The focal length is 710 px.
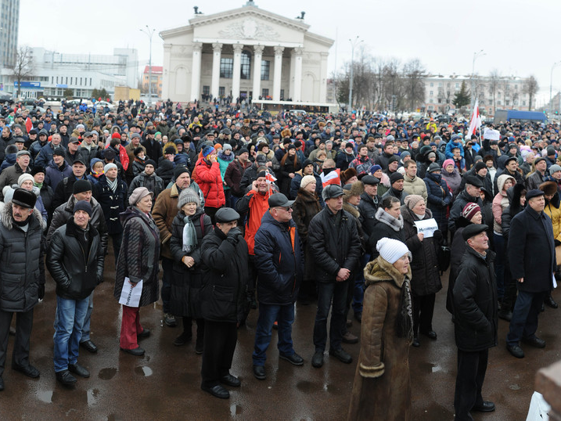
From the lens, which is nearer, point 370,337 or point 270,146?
point 370,337

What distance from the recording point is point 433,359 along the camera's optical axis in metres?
6.97

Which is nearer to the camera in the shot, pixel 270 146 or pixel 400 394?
pixel 400 394

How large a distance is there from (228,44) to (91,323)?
71.4m

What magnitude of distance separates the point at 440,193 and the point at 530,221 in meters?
2.88

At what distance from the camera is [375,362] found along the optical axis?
4.99 metres

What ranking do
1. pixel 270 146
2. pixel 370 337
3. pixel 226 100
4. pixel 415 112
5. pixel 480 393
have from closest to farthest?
pixel 370 337
pixel 480 393
pixel 270 146
pixel 226 100
pixel 415 112

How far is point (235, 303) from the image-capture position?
5.70 m

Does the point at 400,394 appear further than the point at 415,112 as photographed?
No

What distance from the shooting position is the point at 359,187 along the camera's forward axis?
24.7ft

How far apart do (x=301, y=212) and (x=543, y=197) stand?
2328mm

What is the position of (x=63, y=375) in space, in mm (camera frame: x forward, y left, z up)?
(5698, 1779, -1355)

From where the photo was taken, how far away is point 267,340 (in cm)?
623

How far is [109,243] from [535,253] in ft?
21.2

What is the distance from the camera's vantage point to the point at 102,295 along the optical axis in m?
8.38

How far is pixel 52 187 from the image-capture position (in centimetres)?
953

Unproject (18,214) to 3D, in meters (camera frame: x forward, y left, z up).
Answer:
(5.46, 2.08, -0.03)

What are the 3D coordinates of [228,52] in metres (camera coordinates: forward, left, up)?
(79.23, 5.90, 17.64)

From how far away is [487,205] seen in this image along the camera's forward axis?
8847mm

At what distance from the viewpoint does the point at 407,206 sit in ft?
25.3

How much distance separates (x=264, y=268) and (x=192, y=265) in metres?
0.65

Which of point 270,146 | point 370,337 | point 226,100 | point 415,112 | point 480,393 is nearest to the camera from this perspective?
point 370,337

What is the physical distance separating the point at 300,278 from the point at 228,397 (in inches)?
54.7
